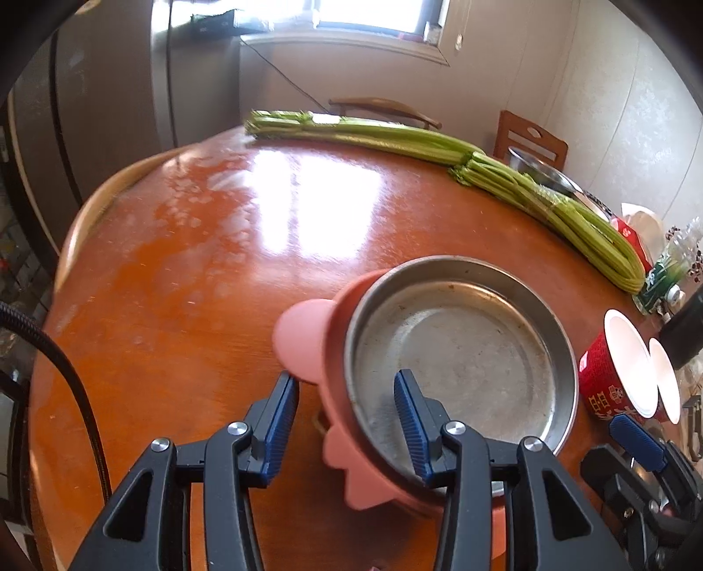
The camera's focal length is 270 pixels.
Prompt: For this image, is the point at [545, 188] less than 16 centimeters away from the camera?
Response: No

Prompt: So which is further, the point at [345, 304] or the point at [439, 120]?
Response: point at [439, 120]

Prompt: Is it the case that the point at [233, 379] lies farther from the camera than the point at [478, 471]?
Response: Yes

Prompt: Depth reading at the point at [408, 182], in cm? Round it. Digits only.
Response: 33

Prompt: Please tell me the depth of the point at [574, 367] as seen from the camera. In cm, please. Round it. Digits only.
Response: 11

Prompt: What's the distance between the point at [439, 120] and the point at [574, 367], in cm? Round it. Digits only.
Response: 131

